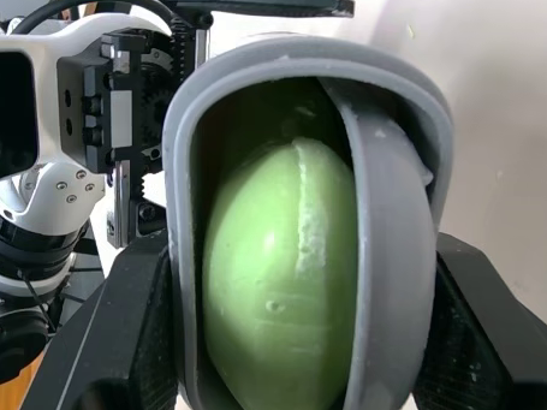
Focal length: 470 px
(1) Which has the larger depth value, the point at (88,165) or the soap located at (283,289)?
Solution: The point at (88,165), it's more distant.
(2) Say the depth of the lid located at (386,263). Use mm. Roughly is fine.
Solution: About 59 mm.
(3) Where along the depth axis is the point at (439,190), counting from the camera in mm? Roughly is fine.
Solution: Close to 78 mm.
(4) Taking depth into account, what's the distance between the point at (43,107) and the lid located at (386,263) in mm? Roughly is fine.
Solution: Roughly 137 mm.
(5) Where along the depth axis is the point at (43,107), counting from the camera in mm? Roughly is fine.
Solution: The point at (43,107) sits about 152 mm away.
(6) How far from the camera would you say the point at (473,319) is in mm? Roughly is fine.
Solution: 63 mm from the camera.
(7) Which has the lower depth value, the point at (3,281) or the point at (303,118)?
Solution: The point at (303,118).
